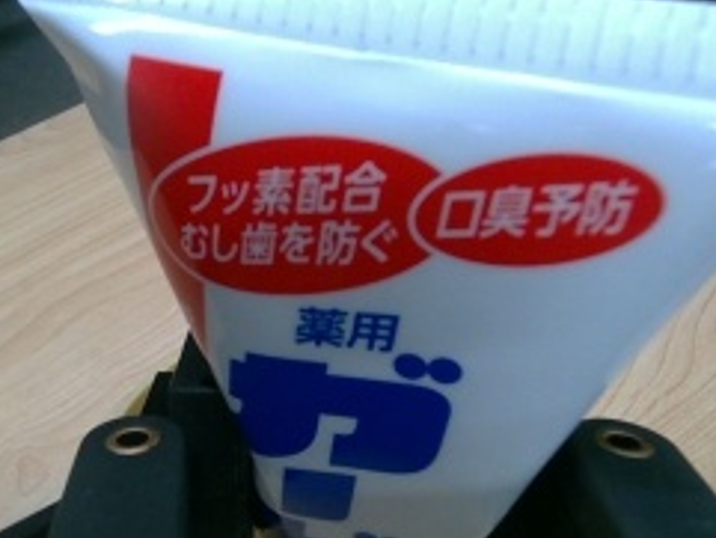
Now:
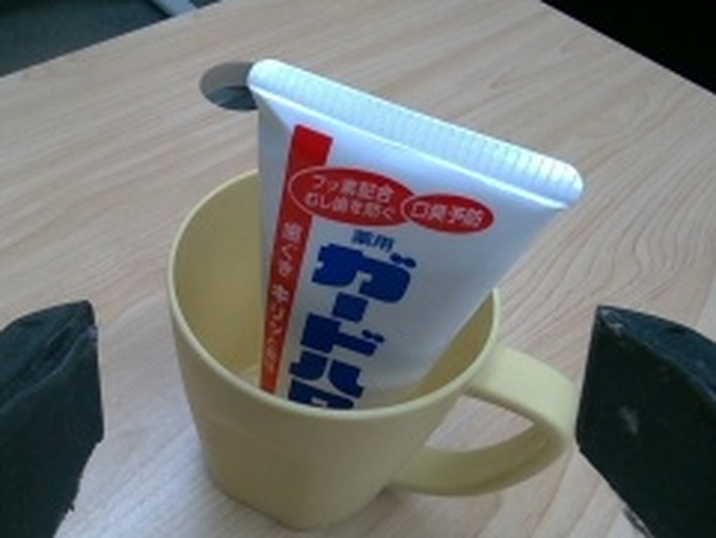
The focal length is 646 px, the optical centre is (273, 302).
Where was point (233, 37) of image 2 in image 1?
hidden
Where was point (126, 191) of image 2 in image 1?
[105, 288]
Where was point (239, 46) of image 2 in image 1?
hidden
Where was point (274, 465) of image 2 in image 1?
out of view
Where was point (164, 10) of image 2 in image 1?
hidden
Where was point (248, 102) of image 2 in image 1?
hidden
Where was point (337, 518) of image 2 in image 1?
out of view
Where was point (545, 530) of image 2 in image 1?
out of view
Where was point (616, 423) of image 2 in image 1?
on the gripper
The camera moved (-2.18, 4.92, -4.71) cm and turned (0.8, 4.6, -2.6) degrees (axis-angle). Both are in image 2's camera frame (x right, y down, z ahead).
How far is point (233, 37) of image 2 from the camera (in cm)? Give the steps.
Same point in image 1: hidden, so can't triangulate
Depth: about 40.9 cm
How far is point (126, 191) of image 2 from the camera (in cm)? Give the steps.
Same point in image 1: (105, 288)
Lens distortion: small
Corrected for the turn = (105, 288) rotated by (-0.8, -4.6, 2.6) degrees = (49, 288)
Parallax in y = 288 - 191 = 97 px
Pixels from centre = 288 - 302 = -14 px
Depth = (focal length * move down - pixels from centre * move ahead) / parallax = (646 * 4.92 - (-14) * (-4.71)) / 97 = (3178.32 - 65.94) / 97 = 3112.38 / 97 = 32.1 cm
